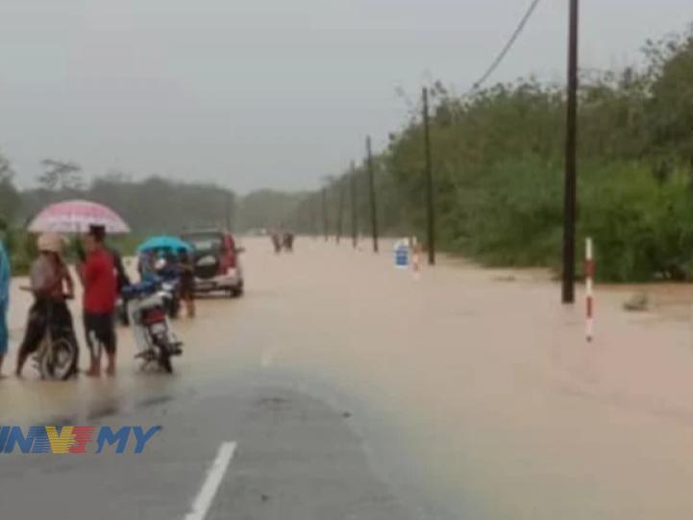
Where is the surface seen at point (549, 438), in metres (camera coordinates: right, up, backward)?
(1.67, -1.47, -12.89)

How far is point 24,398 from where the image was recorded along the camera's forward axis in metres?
16.2

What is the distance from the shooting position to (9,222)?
58.0 m

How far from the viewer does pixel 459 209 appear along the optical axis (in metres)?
68.0

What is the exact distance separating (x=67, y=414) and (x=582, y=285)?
27.4 metres

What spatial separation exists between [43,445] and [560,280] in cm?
3105

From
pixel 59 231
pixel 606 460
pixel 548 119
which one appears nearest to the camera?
pixel 606 460

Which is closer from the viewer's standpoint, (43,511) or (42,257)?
(43,511)

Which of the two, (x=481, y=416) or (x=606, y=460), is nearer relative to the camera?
(x=606, y=460)

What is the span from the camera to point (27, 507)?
975 cm

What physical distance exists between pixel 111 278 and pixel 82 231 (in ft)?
13.3

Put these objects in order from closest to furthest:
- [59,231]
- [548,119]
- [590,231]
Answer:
[59,231], [590,231], [548,119]

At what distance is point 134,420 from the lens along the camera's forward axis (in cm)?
1416

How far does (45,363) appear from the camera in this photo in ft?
58.2

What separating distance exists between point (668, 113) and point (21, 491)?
52656 millimetres

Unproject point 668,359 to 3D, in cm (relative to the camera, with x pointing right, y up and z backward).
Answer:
(413, -127, -2004)

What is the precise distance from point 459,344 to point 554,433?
9740 millimetres

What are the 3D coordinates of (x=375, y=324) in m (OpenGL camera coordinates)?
(0.51, -1.15, -27.99)

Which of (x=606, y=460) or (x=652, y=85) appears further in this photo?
(x=652, y=85)

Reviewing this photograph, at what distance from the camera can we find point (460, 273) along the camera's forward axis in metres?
52.5

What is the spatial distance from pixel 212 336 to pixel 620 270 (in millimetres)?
19020

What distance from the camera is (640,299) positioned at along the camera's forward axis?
1249 inches

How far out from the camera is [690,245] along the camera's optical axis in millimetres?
41209
